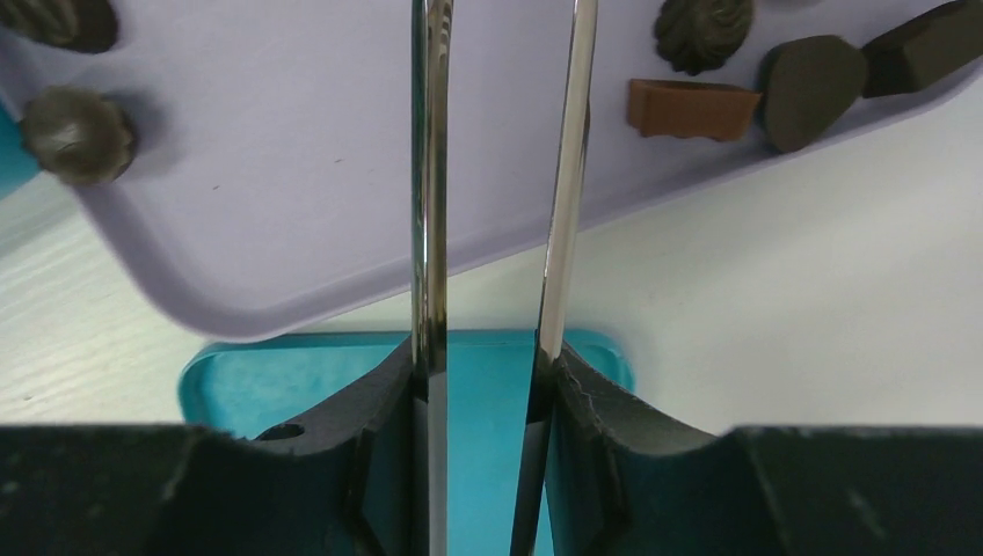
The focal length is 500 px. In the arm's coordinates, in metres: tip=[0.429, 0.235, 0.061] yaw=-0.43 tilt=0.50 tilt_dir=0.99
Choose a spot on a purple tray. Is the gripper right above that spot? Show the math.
Purple tray: at (250, 219)
Where the gripper would land: (474, 274)
Gap right in the picture ≈ -0.080 m
Gap up in the picture ≈ 0.024 m
Picture right, in the arm's axes = (cos(yaw), sin(yaw)) = (cos(-0.43), sin(-0.43)) = (0.909, -0.417)
Picture up, in the arm's axes = (-sin(yaw), cos(yaw)) = (0.417, 0.909)
Move = gap right * picture right + gap up * picture up = -0.080 * (0.909, -0.417) + 0.024 * (0.417, 0.909) = (-0.063, 0.055) m
Target = tip + move = (0.429, 0.235) + (-0.063, 0.055) = (0.366, 0.290) m
Distance to move = sqrt((-0.063)^2 + 0.055^2) = 0.084 m
Lined up (within 0.02 m)? 0.084 >= 0.02, so no
